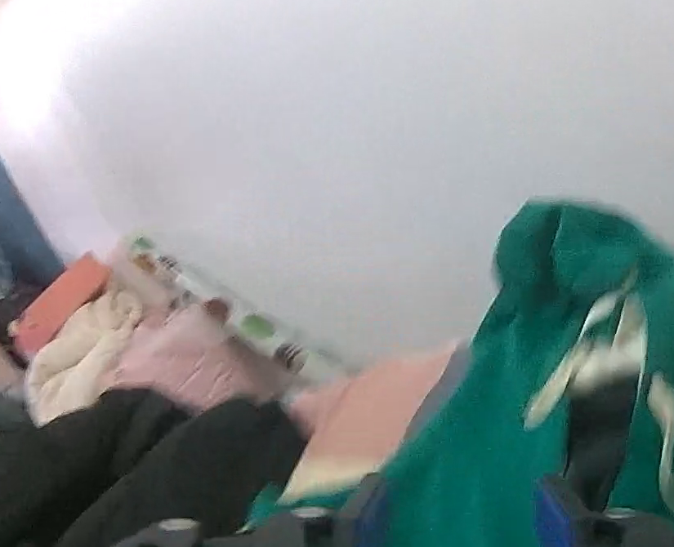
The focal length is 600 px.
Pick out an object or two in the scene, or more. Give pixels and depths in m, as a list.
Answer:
- hoodie (469, 426): 0.424 m

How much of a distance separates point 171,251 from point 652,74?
5.017 ft

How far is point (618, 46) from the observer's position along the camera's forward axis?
3.846 feet

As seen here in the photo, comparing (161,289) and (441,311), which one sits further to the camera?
(161,289)

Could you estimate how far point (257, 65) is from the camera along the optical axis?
1564 millimetres

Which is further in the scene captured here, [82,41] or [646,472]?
[82,41]

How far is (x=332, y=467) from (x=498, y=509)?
21.7cm

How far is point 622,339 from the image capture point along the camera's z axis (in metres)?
0.372

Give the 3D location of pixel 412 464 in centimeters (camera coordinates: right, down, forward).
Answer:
(5.1, 13.5, 41.5)

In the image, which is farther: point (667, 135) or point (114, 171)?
point (114, 171)

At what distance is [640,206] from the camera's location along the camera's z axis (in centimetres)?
131.3

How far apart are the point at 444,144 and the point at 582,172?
34.1 centimetres

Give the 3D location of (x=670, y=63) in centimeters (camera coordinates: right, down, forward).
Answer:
(69.7, -48.6, 113.5)

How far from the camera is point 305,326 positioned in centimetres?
192.6

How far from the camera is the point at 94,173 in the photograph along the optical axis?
197.3cm

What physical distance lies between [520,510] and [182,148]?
1651 mm

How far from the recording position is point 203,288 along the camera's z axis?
1.985 meters

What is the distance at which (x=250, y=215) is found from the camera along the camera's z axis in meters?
1.804
